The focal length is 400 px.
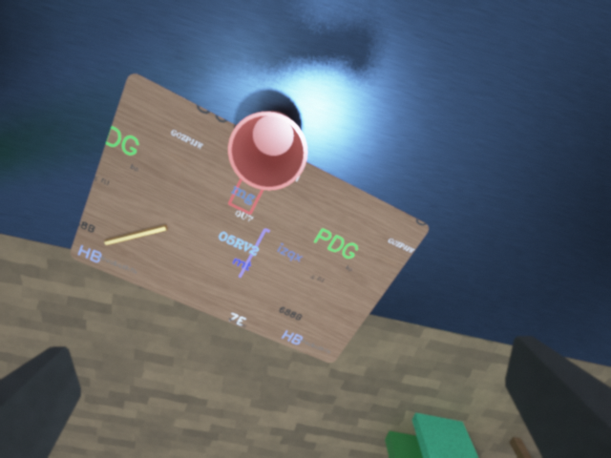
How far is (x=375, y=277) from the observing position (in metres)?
0.501

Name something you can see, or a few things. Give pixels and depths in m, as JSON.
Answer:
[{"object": "cup", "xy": [267, 151], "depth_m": 0.430}]

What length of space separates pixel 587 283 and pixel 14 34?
706mm

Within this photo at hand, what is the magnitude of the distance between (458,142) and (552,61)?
11.6cm

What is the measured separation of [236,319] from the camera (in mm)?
525

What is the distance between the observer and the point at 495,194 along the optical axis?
0.459m

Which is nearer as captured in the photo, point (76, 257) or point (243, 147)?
point (243, 147)

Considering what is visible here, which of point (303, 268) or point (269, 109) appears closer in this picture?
point (269, 109)

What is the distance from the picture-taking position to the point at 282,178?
0.376 m

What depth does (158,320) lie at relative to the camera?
1331 mm

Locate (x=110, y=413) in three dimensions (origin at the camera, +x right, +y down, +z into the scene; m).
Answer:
(-0.738, 0.698, 1.504)

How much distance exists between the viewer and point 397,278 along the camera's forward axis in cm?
50.4

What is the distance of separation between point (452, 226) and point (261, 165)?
0.791 ft

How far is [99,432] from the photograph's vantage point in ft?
5.068

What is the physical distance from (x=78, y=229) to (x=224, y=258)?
0.568 ft

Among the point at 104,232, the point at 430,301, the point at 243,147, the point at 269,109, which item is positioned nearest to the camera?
the point at 243,147

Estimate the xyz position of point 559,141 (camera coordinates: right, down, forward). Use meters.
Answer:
(0.279, -0.096, 0.436)

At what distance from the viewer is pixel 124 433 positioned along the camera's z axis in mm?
1549
